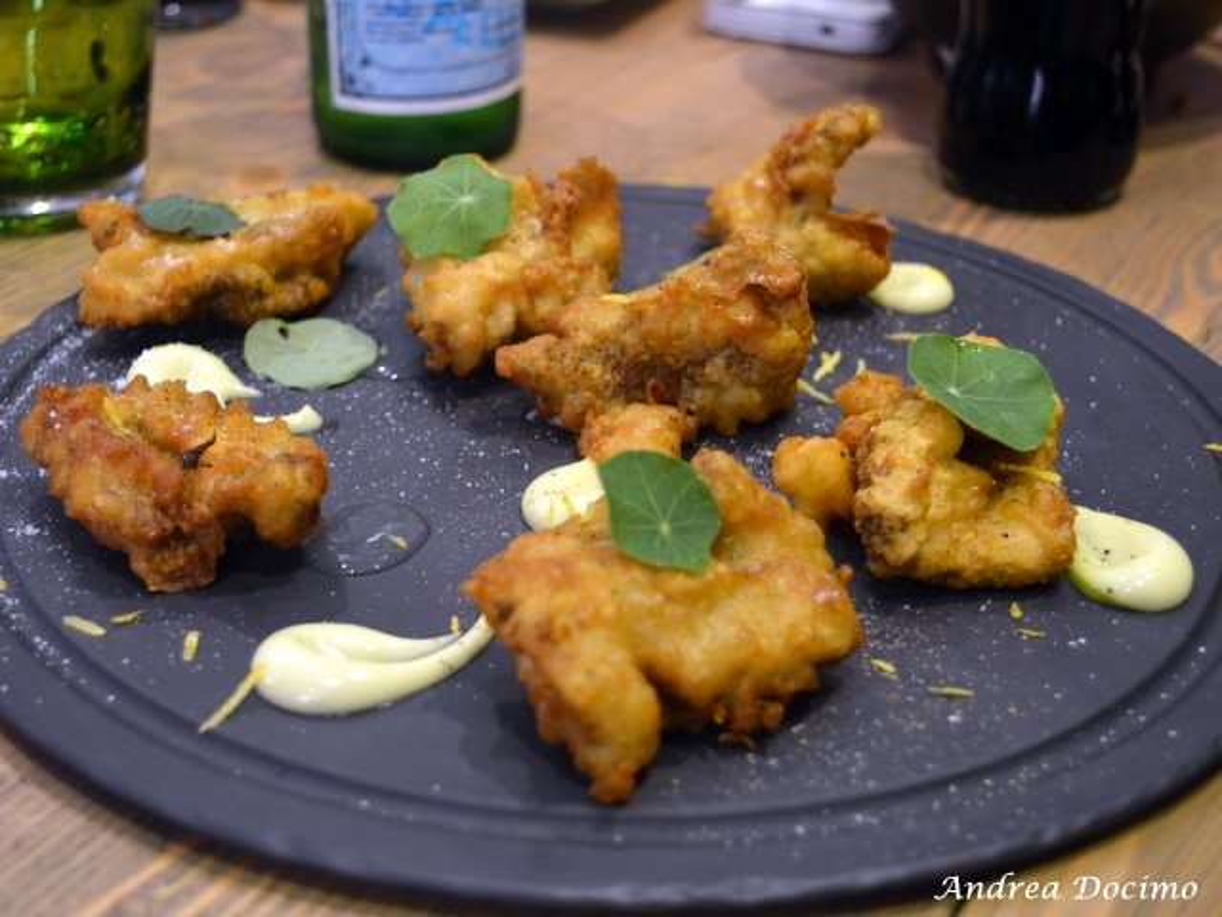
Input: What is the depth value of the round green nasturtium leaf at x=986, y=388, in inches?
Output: 20.0 in
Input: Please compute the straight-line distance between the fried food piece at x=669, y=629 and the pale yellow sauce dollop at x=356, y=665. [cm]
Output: 6.4 cm
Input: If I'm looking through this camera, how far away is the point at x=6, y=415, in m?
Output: 0.549 m
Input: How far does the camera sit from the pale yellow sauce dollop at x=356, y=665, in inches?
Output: 18.0 in
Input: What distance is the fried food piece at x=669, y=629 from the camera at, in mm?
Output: 441 mm
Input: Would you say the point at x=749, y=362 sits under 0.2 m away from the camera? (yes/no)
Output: no
